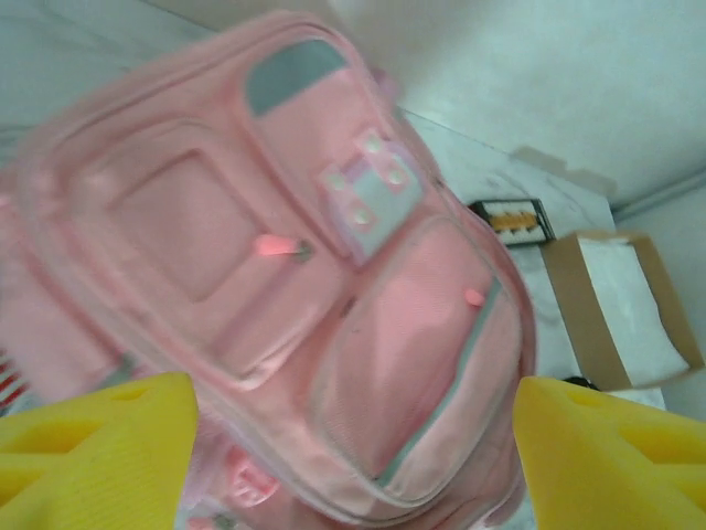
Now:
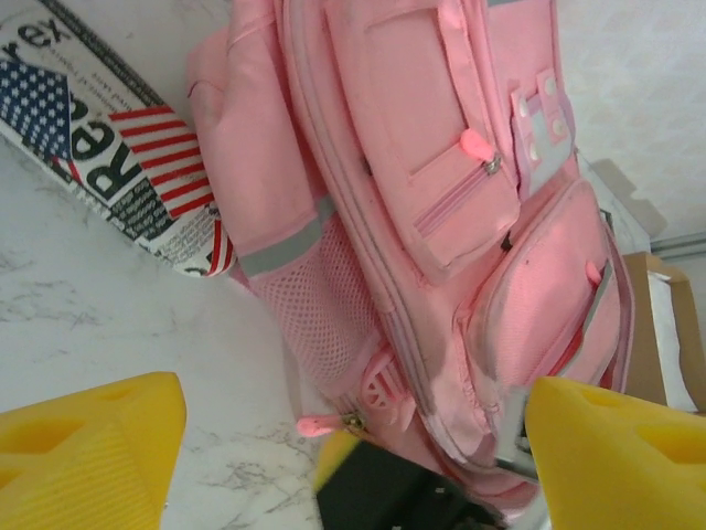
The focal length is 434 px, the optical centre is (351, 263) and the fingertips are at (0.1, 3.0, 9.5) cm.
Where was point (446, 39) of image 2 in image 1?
[220, 166]
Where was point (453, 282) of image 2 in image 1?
[281, 373]
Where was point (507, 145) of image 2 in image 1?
[323, 224]
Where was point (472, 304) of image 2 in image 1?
[307, 387]
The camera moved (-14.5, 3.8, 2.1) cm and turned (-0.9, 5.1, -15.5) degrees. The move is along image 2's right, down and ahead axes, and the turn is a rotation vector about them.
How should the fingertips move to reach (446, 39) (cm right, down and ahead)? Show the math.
In image 1: (220, 166)
Lens distortion: small
With the camera's turn undone = (220, 166) rotated by (0.9, -5.1, 15.5) degrees = (210, 118)
Parallax in x = 210 - 446 = -236 px
Pixels from centre = 210 - 351 = -141 px
Depth = (focal length * move right - pixels from centre * move ahead) / parallax = (434 * (-14.5) - (-141) * 2.1) / (-236) = (-6293 - (-296.1)) / (-236) = -5996.9 / (-236) = 25.4 cm
Right of the camera ~ 5.6 cm
Down from the camera ~ -13.3 cm
Offset = (right, down, depth) - fingertips = (5.6, -13.3, 25.4) - (0.1, 3.0, 9.5) = (5.5, -16.3, 15.9) cm
Is that point where the fingertips would close? no
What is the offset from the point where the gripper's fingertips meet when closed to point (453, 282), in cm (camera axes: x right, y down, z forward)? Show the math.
In image 1: (281, 373)
Lens distortion: small
With the camera's turn undone = (281, 373) rotated by (0.9, -5.1, 15.5) degrees = (215, 340)
Parallax in x = 215 - 453 = -238 px
Pixels from centre = 215 - 351 = -136 px
Depth = (focal length * move right - pixels from centre * move ahead) / parallax = (434 * (-14.5) - (-136) * 2.1) / (-238) = (-6293 - (-285.6)) / (-238) = -6007.4 / (-238) = 25.2 cm
Right of the camera = (x - centre x) * depth / focal length = (453 - 351) * 25.2 / 434 = 5.9 cm
Down from the camera = (y - centre y) * depth / focal length = (282 - 263) * 25.2 / 434 = 1.1 cm
Offset = (right, down, depth) - fingertips = (5.9, 1.1, 25.2) - (0.1, 3.0, 9.5) = (5.8, -1.9, 15.7) cm
Is that point where the fingertips would close? no
